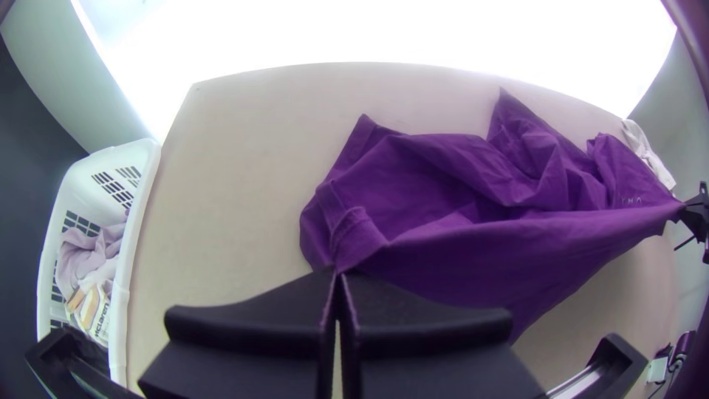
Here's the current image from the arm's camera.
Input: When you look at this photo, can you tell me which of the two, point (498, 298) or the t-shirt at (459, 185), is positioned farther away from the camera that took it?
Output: The t-shirt at (459, 185) lies farther out.
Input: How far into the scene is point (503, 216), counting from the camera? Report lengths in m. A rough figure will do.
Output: The camera is 0.23 m from point (503, 216).
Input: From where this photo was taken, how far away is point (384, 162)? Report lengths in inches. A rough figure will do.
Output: The depth is 10 in.
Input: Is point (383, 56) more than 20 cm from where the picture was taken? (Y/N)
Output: Y.
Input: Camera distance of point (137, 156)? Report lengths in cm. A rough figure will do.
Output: Looks like 33 cm.
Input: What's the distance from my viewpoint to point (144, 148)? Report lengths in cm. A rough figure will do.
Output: It's about 31 cm away.
